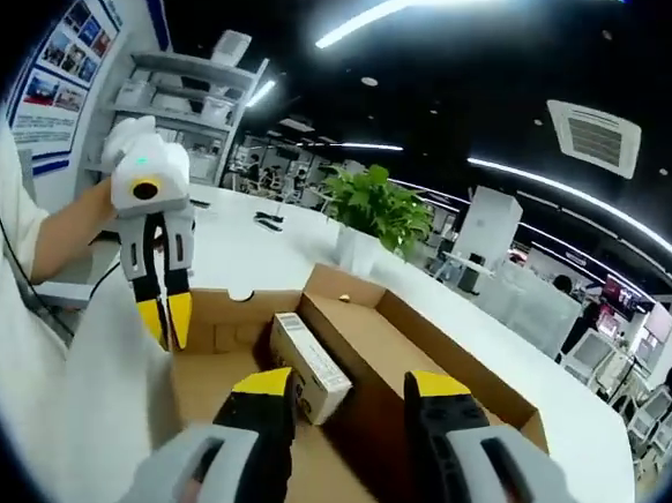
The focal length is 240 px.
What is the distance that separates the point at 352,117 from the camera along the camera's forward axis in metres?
4.17

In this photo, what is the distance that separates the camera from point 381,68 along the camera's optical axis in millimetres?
2329

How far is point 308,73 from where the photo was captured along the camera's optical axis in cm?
296.1

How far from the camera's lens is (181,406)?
155 millimetres

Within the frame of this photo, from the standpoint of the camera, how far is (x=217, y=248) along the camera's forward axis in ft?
1.77

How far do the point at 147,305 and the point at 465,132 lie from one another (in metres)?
3.87

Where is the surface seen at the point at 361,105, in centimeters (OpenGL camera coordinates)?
(42.1, 248.7, -357.5)

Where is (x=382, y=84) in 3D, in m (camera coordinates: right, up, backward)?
(0.613, 2.285, -2.700)

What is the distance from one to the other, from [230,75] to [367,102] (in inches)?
93.80

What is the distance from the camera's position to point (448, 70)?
181.9 cm

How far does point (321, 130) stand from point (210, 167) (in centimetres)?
377.0

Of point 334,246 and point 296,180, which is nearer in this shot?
point 334,246

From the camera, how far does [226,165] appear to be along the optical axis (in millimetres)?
1995

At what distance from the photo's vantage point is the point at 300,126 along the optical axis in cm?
492.0

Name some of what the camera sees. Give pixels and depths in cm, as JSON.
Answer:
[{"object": "potted plant", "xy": [379, 209], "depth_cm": 67.7}, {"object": "pale carton", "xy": [310, 352], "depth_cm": 21.9}]

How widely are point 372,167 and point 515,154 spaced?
10.843ft

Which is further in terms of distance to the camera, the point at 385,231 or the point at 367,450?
the point at 385,231

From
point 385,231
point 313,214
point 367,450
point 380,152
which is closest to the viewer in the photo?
point 367,450
